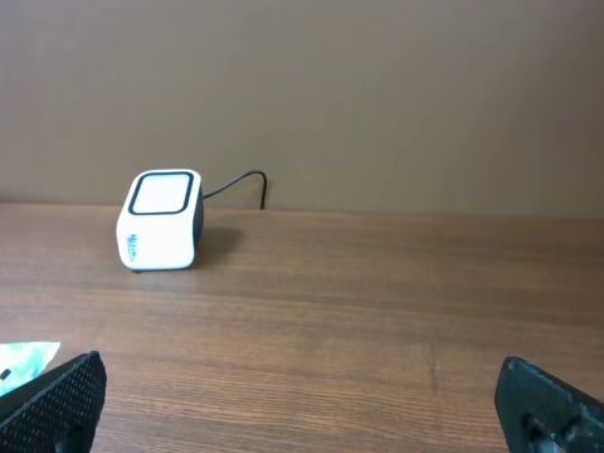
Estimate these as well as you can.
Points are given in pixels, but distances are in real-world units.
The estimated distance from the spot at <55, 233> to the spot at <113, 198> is 4.5 inches.
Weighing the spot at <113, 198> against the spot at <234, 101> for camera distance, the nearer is the spot at <234, 101>.
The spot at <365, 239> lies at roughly 21.6 inches from the camera.
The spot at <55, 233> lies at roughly 23.0 inches from the camera.
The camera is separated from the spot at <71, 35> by 22.2 inches.
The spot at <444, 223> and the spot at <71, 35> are 23.2 inches apart.
